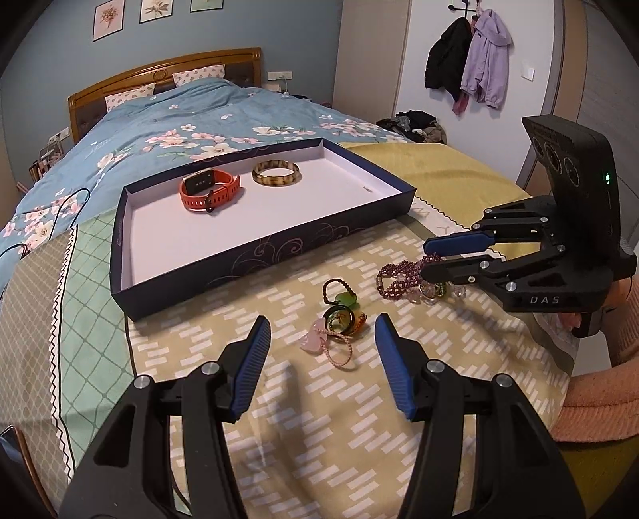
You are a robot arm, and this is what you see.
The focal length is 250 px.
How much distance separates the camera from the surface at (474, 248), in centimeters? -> 16.9 centimeters.
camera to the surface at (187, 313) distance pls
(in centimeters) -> 15.3 centimeters.
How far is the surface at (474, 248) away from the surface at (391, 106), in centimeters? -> 214.0 centimeters.
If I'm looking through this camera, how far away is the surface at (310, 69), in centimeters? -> 200.5 centimeters.
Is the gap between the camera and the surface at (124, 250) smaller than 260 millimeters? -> Yep.
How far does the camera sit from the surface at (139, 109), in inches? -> 44.1 inches.
